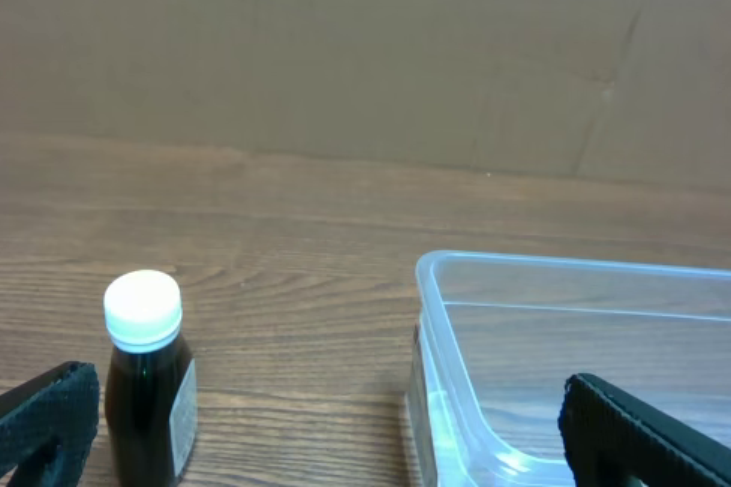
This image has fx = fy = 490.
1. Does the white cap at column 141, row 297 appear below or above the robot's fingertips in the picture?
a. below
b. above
b
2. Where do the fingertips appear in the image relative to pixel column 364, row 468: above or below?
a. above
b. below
a
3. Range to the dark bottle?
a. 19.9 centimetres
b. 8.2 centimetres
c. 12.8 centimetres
a
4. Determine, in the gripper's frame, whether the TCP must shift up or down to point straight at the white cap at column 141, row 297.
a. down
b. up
a
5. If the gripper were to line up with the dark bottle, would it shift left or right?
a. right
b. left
b
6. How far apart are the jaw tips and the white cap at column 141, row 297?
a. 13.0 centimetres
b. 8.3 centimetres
a
